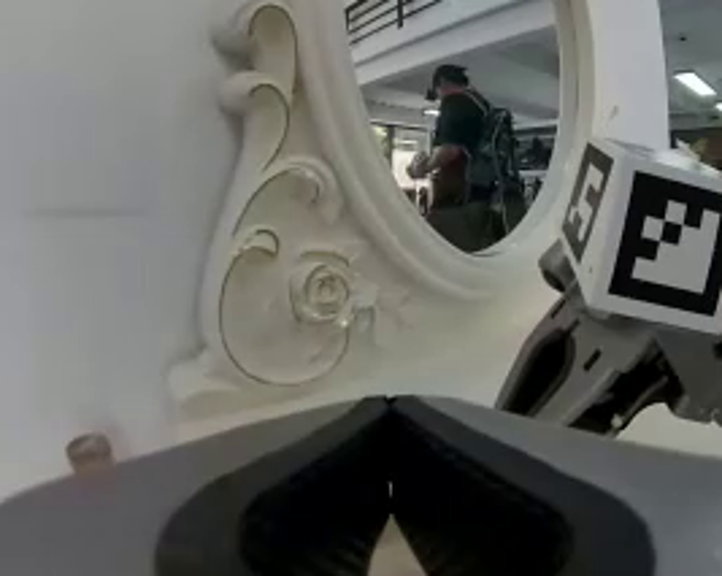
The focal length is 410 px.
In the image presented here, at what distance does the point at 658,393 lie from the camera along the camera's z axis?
0.18 m

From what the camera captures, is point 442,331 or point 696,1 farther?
point 696,1

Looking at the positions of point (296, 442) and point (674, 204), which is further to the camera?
point (674, 204)

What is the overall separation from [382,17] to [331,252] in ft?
0.81

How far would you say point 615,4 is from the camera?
0.57m

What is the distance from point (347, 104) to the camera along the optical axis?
0.31 m

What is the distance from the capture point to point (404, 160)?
1.286 ft

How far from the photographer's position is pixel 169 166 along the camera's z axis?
11.69 inches

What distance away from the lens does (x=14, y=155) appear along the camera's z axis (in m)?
0.24

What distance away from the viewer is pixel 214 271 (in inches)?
11.98

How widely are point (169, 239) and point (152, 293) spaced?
45 millimetres

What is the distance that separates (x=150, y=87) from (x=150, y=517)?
31.2cm

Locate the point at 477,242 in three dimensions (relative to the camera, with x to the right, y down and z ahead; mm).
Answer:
(143, -54, 490)

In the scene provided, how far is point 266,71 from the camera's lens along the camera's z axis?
0.29m

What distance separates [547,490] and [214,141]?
0.33m

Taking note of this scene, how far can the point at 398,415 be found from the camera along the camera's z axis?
0.11 m

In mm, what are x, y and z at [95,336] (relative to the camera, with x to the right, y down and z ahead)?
(-206, 45, 296)

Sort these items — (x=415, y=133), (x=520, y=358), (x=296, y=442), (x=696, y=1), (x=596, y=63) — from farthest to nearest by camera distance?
1. (x=696, y=1)
2. (x=596, y=63)
3. (x=415, y=133)
4. (x=520, y=358)
5. (x=296, y=442)

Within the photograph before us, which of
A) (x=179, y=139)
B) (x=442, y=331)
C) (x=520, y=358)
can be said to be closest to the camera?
(x=520, y=358)

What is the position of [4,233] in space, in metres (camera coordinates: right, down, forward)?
(-0.260, -0.027, 0.245)

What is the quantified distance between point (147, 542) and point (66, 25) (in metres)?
0.34

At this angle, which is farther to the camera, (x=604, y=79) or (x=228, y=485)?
(x=604, y=79)

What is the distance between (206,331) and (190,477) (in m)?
0.25
